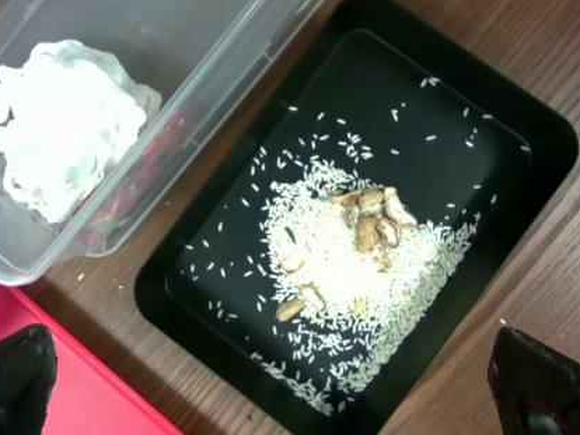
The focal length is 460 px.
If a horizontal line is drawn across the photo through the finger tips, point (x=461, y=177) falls above it.
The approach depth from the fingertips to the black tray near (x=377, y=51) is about 28 centimetres.
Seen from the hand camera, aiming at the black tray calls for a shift up.
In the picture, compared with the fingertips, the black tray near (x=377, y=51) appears higher.
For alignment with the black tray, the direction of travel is right.
